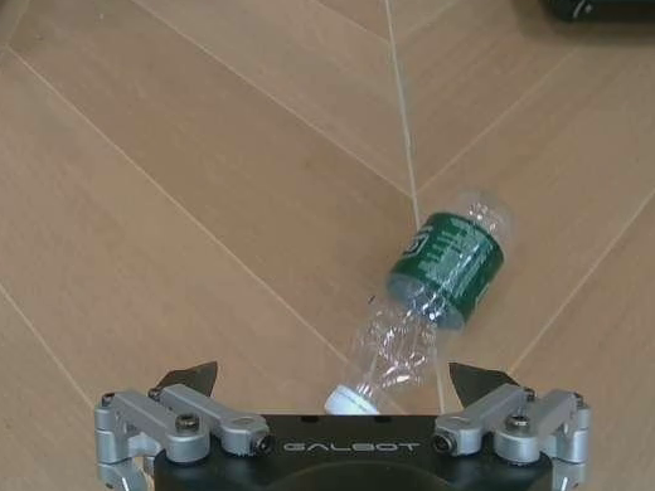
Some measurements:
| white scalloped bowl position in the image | White scalloped bowl not visible. |
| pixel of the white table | Not found. |
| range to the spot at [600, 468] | 29.1 cm. |
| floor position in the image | [166, 207] |
